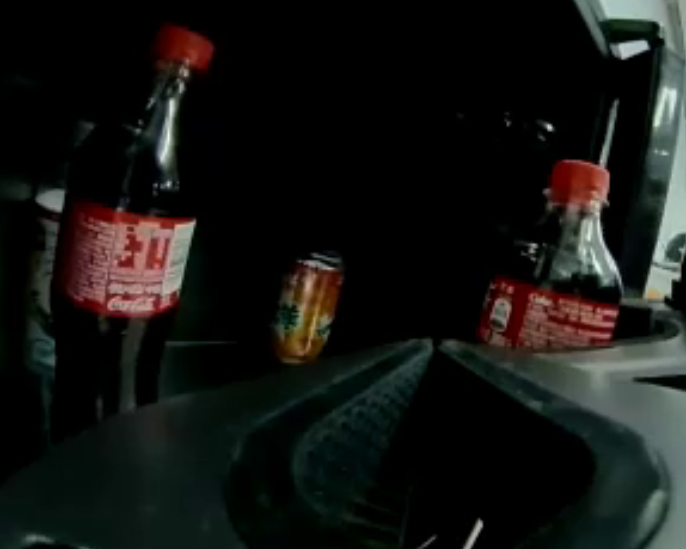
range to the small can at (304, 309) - 14 inches.
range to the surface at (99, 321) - 6 inches.
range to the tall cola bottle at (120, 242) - 5 inches.
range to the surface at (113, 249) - 5 inches.
